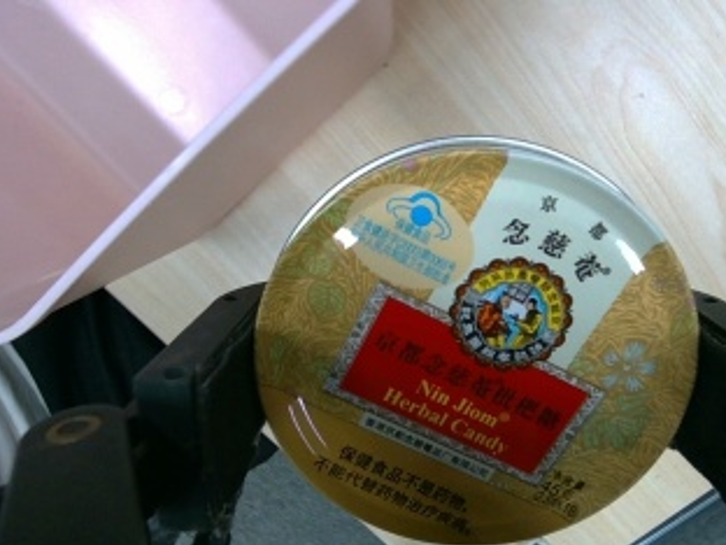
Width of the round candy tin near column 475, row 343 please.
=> Around 0.060m across.
